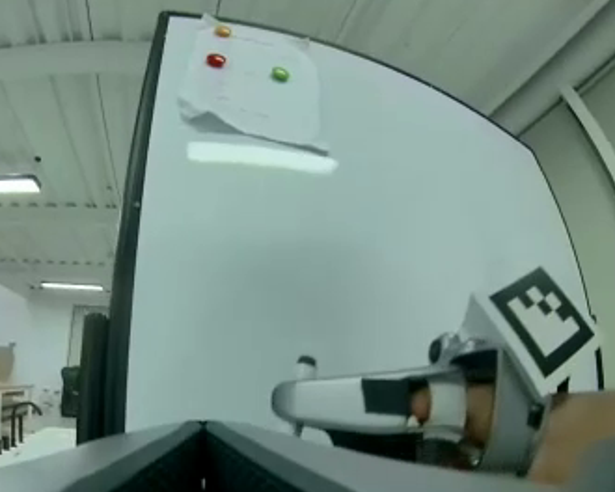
Input: Quick one: depth of the surface at x=66, y=252? Use centimetres.
Output: 270 cm
Input: Which is closer to the camera if you compare the surface at x=88, y=239 and the surface at x=248, y=218?
Output: the surface at x=248, y=218
Input: The surface at x=88, y=282 is how far from the camera? Use centimetres.
Output: 281 cm
